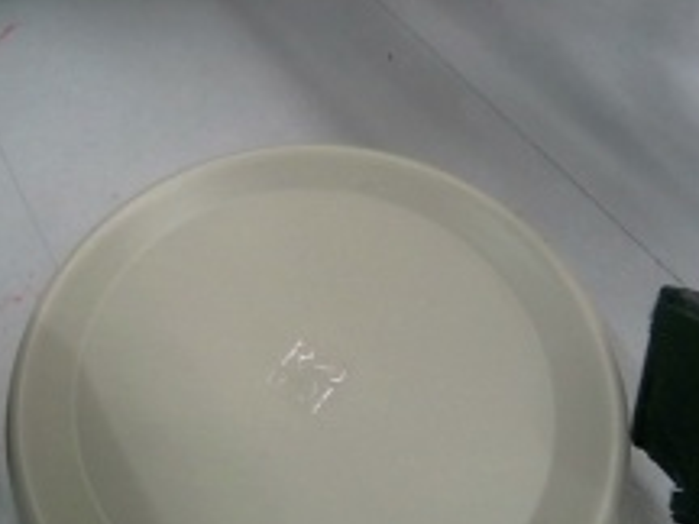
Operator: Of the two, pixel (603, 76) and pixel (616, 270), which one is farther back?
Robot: pixel (603, 76)
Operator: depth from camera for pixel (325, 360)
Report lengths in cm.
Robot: 9.9 cm
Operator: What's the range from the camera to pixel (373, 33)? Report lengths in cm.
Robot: 16.2 cm
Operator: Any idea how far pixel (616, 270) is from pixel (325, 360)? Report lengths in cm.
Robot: 6.0 cm
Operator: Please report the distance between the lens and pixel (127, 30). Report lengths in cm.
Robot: 15.9 cm
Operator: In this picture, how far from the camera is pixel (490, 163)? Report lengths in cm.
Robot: 14.3 cm
